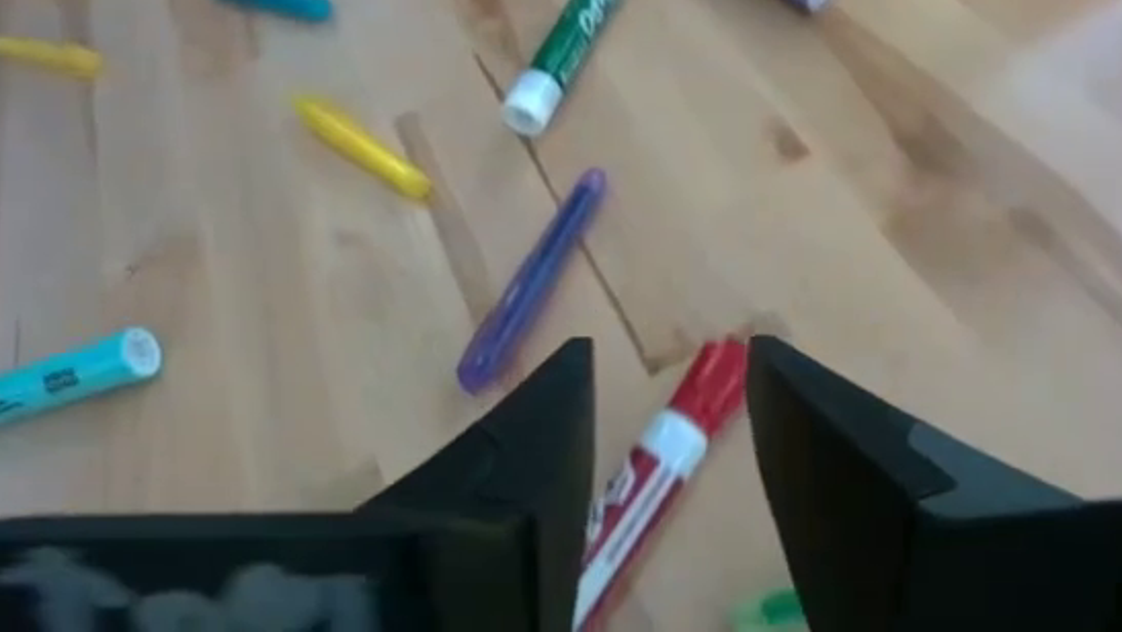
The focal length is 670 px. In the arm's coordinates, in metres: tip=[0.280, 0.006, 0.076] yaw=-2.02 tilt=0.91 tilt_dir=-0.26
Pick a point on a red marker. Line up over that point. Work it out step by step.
Red marker: at (661, 458)
Where the gripper would land: (733, 482)
Offset right in the image ≈ -0.018 m
Offset up in the image ≈ 0.006 m
Image right, in the arm's axes = (cos(yaw), sin(yaw)) = (cos(-2.02), sin(-2.02)) = (-0.434, -0.901)
Image up, in the arm's axes = (-sin(yaw), cos(yaw)) = (0.901, -0.434)
Move = offset right × image right + offset up × image up = -0.018 × (-0.434, -0.901) + 0.006 × (0.901, -0.434) = (0.013, 0.014) m
Target = tip + move = (0.280, 0.006) + (0.013, 0.014) = (0.293, 0.020) m
Distance to move = √(0.013² + 0.014²) = 0.019 m
Lined up before moving (within 0.02 m)? 0.019 < 0.02, so yes
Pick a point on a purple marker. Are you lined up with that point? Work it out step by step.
Purple marker: at (530, 275)
Where the gripper would land: (733, 482)
Offset right in the image ≈ -0.060 m
Offset up in the image ≈ 0.068 m
Image right, in the arm's axes = (cos(yaw), sin(yaw)) = (cos(-2.02), sin(-2.02)) = (-0.434, -0.901)
Image up, in the arm's axes = (-sin(yaw), cos(yaw)) = (0.901, -0.434)
Move = offset right × image right + offset up × image up = -0.060 × (-0.434, -0.901) + 0.068 × (0.901, -0.434) = (0.087, 0.025) m
Target = tip + move = (0.280, 0.006) + (0.087, 0.025) = (0.367, 0.031) m
Distance to move = √(0.087² + 0.025²) = 0.091 m
Lined up (within 0.02 m)? 0.091 ≥ 0.02, so no
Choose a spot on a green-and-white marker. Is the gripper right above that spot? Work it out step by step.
Green-and-white marker: at (577, 19)
Where the gripper would land: (733, 482)
Offset right in the image ≈ -0.045 m
Offset up in the image ≈ 0.177 m
Image right, in the arm's axes = (cos(yaw), sin(yaw)) = (cos(-2.02), sin(-2.02)) = (-0.434, -0.901)
Image up, in the arm's axes = (-sin(yaw), cos(yaw)) = (0.901, -0.434)
Move = offset right × image right + offset up × image up = -0.045 × (-0.434, -0.901) + 0.177 × (0.901, -0.434) = (0.179, -0.036) m
Target = tip + move = (0.280, 0.006) + (0.179, -0.036) = (0.459, -0.030) m
Distance to move = √(0.179² + (-0.036)²) = 0.183 m
Lined up (within 0.02 m)? 0.183 ≥ 0.02, so no
